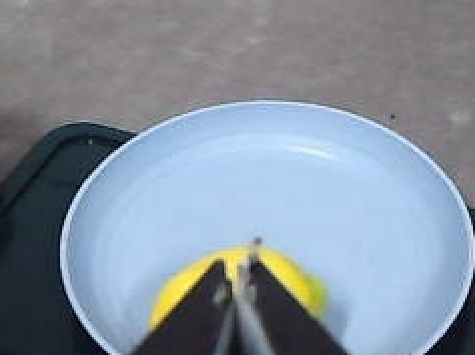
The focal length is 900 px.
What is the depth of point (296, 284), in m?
0.380
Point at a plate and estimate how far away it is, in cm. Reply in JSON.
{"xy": [310, 178], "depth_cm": 48.7}
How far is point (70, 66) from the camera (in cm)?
59.8
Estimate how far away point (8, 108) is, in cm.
56.3
